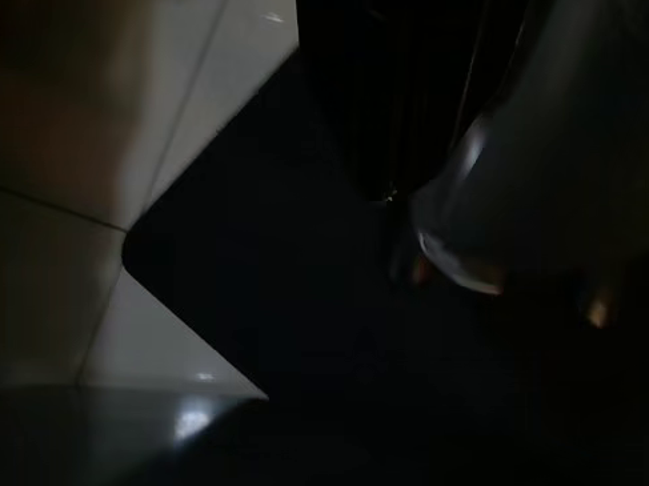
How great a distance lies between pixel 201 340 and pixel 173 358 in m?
0.038

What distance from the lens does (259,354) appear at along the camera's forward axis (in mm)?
603

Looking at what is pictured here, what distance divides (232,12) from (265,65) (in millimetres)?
91

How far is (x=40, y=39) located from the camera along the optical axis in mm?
781

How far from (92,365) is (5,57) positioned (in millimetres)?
483

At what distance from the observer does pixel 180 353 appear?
0.613m

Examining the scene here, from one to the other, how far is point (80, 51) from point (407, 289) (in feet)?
1.844

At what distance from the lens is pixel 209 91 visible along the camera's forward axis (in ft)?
2.220

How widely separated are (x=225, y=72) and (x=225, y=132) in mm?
83

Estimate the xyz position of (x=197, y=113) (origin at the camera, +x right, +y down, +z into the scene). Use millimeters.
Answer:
(-158, -163, 674)

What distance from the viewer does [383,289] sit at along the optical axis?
1.981 ft

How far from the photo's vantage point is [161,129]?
2.242ft

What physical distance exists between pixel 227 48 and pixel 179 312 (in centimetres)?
33.7

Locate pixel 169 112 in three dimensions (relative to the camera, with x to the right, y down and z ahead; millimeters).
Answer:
(-197, -167, 686)

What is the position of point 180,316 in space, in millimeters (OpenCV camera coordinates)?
(-166, 85, 619)

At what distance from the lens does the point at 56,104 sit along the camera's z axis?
0.750m

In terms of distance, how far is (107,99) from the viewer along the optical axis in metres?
0.722

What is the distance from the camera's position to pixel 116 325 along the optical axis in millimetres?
635
